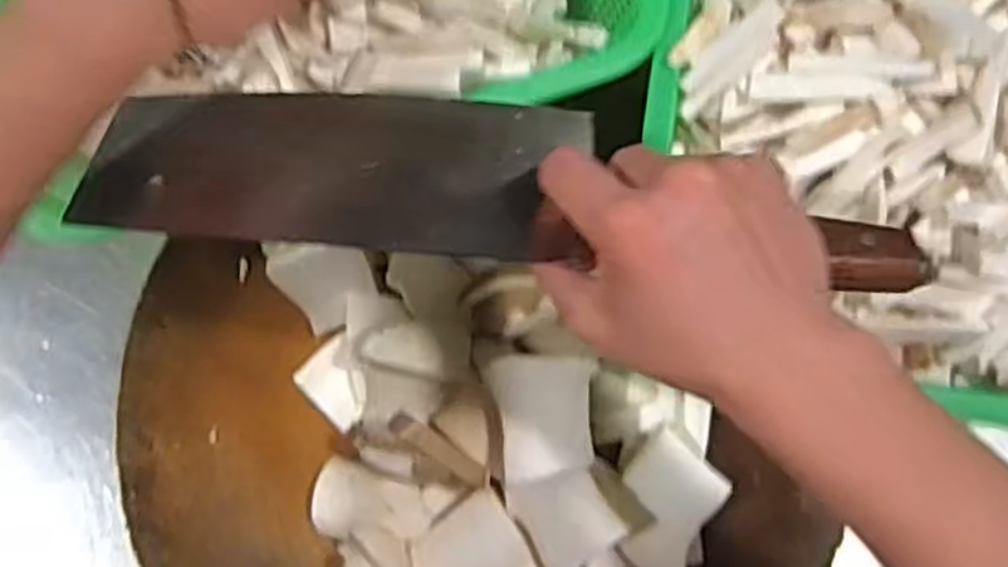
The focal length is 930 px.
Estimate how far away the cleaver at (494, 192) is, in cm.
40.3
